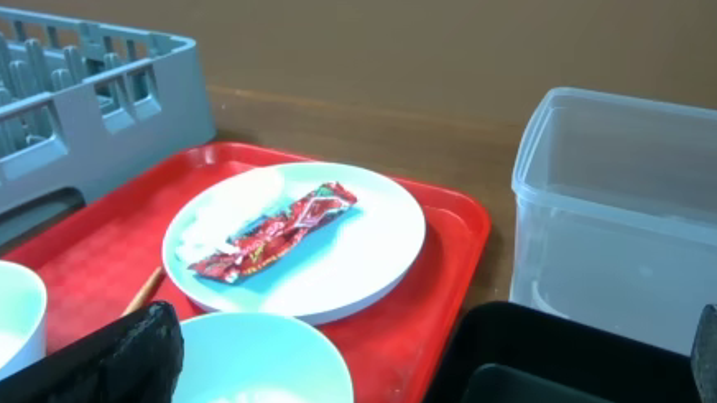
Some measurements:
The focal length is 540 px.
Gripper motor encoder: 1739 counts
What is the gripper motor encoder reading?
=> 1739 counts
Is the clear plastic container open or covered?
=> It is open at the top.
How much lateral travel brings the tool tip in line with the point at (221, 221)? (in cm) Answer in a sentence.
=> The lateral move that lines the hand up with the point at (221, 221) is 16.6 centimeters to the left.
Would the point at (221, 221) remain out ahead of the end effector after it moves 40 centimeters forward?
=> No.
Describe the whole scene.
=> A red tray sits on a brown wooden surface, holding a pale plate with a shiny red wrapper and some light-coloured dishes near the front. A grey dish rack stands on the left, and a clear plastic container and a black container are on the right. Dark gripper fingers show at the lower edges of the view.
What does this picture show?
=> It shows a red tray holding a white plate with a red wrapper on it, surrounded by bowls and containers.
